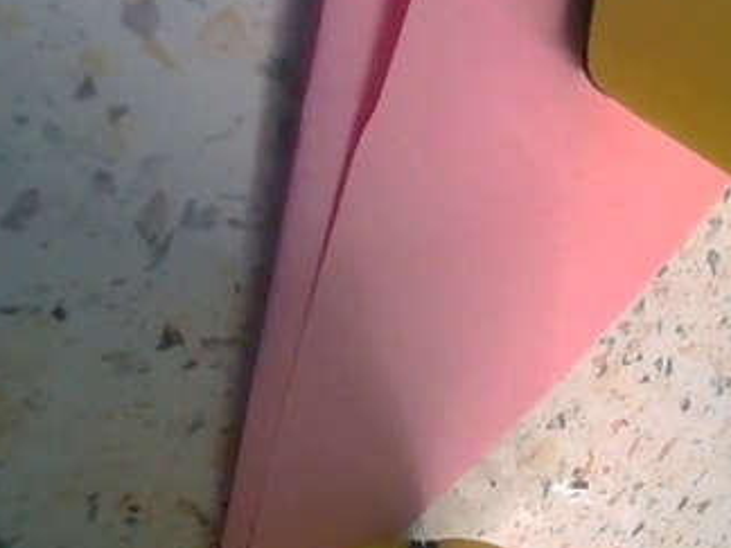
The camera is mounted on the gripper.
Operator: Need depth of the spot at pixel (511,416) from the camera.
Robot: 96 mm
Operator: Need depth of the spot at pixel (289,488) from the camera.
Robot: 80 mm
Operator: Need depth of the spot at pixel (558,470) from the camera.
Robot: 105 mm
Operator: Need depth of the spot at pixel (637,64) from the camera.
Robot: 74 mm
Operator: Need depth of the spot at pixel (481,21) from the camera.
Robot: 74 mm
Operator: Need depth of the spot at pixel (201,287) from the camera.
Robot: 68 mm
